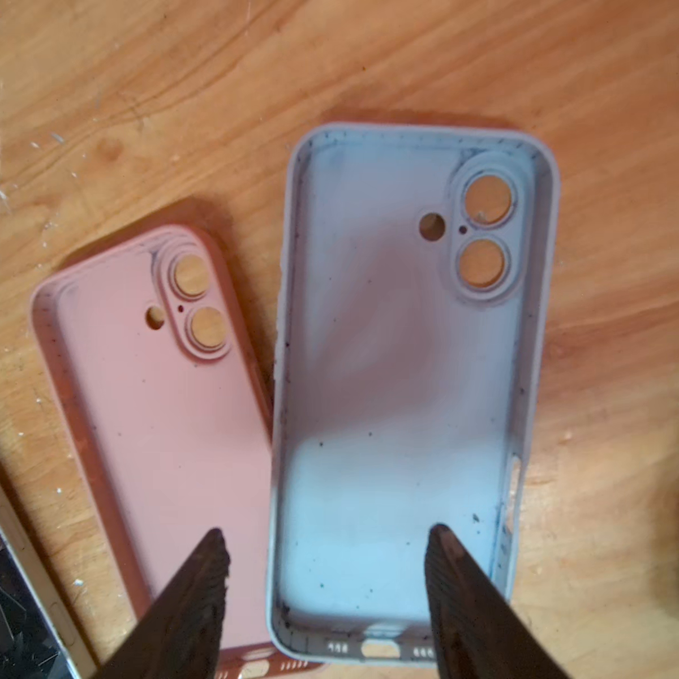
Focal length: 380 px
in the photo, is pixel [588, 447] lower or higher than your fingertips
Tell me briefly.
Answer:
Pixel [588, 447] is higher in the photo.
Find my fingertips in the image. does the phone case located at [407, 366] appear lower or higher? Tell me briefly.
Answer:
The phone case located at [407, 366] is higher in the image.
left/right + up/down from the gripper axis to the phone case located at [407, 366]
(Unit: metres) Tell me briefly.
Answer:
It's 0.026 m right and 0.023 m up.
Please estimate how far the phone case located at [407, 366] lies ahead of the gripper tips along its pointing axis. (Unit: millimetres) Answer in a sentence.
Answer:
The remaining forward travel before the fingers are even with the phone case located at [407, 366] is 41 mm.
